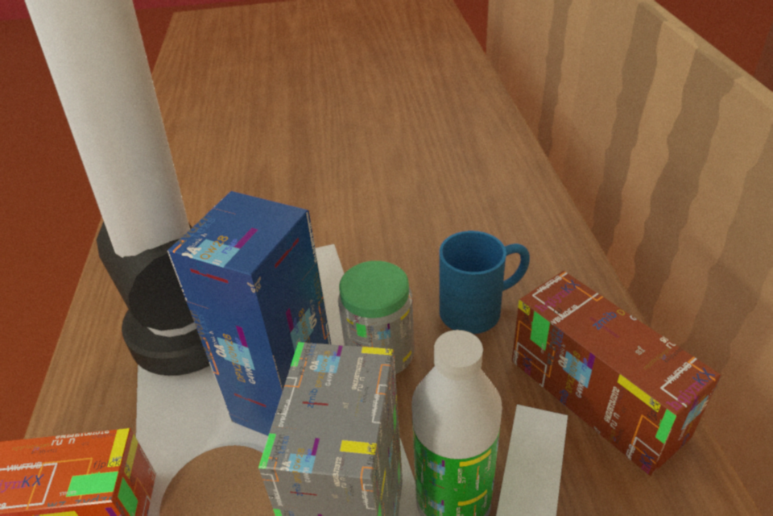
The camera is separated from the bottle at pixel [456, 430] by 405 millimetres.
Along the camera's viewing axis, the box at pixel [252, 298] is 439 millimetres out.
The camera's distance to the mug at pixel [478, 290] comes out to 610 millimetres.
